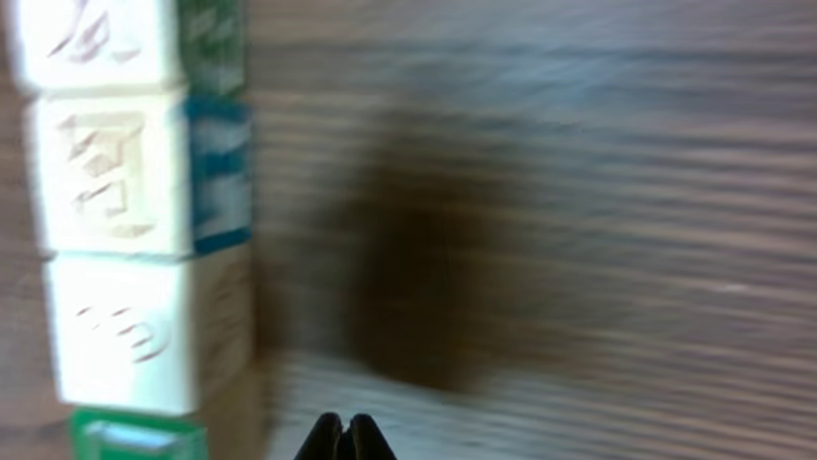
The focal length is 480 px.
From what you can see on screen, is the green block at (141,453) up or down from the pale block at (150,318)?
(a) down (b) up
(a)
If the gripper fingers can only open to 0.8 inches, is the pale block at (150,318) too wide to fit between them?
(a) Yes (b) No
(a)
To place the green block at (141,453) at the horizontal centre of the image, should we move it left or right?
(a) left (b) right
(b)
